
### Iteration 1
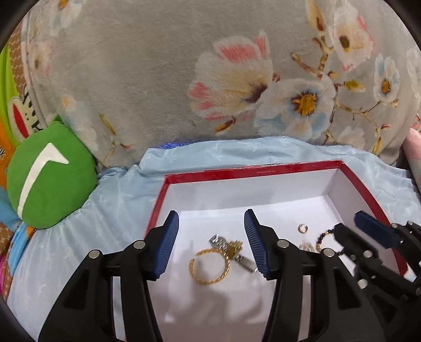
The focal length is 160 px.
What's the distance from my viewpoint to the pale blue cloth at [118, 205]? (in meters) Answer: The camera is 0.309 metres from the pale blue cloth at [118, 205].
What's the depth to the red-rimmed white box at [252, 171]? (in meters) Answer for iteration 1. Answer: Roughly 0.249 metres.
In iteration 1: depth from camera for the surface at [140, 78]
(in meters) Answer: 0.271 metres from the camera.

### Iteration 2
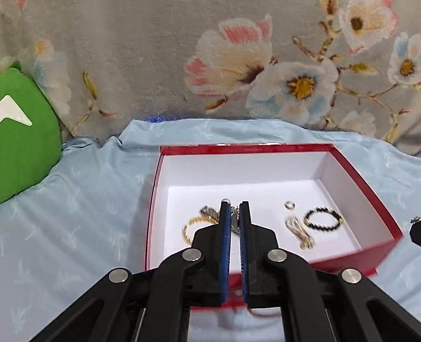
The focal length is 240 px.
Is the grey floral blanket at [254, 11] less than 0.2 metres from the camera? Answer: no

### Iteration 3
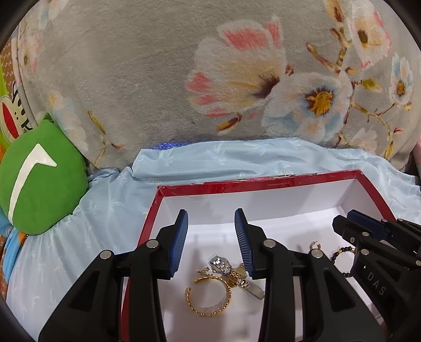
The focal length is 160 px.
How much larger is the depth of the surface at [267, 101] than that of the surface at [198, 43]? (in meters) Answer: Estimated 0.075 metres.
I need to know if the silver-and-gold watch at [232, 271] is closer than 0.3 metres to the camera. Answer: yes
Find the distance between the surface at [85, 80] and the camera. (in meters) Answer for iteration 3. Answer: Somewhere near 0.211 metres.
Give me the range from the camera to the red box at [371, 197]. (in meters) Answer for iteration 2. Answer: It's 0.312 metres away.

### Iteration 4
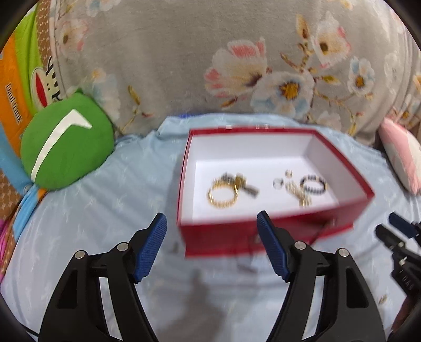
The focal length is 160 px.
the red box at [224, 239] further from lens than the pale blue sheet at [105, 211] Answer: no
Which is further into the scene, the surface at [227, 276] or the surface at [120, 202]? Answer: The surface at [120, 202] is more distant.
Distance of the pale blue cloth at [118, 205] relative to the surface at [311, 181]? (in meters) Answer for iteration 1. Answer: roughly 0.395 metres

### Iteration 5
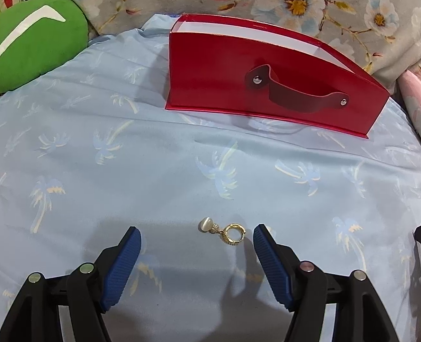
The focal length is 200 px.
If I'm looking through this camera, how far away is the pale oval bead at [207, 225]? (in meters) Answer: Close to 0.130 metres.
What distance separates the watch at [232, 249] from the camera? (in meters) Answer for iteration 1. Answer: It's roughly 0.224 metres from the lens.
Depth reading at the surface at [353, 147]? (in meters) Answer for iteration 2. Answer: Roughly 0.501 metres.
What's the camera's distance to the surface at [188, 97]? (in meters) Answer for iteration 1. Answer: I'd estimate 0.309 metres.
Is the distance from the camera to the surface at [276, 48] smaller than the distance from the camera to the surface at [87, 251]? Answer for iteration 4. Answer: no
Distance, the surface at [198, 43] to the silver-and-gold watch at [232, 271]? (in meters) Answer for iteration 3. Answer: They're about 0.331 metres apart.
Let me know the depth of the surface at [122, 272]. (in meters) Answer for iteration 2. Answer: I'd say 0.072 metres.
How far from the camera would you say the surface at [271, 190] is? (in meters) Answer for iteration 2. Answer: It's roughly 0.449 metres from the lens.
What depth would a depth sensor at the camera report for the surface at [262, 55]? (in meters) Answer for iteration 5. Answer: It's about 0.173 metres away.
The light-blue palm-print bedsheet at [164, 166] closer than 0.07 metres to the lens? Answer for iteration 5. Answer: no
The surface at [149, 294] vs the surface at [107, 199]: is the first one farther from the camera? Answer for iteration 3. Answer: no
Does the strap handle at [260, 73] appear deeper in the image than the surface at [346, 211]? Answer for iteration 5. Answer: yes
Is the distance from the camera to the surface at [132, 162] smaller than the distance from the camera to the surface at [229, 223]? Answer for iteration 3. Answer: no
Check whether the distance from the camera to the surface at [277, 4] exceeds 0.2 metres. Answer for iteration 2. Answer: yes
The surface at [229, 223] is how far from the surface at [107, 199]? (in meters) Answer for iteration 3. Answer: Roughly 0.248 metres.
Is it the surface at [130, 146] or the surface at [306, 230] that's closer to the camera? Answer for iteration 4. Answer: The closer one is the surface at [306, 230].
